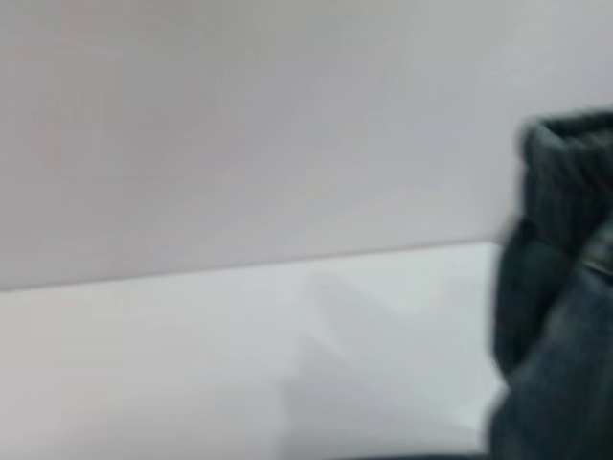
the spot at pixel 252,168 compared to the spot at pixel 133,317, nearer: The spot at pixel 133,317.
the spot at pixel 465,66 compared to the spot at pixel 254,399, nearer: The spot at pixel 254,399.
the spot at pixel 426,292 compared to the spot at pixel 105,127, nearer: The spot at pixel 105,127.
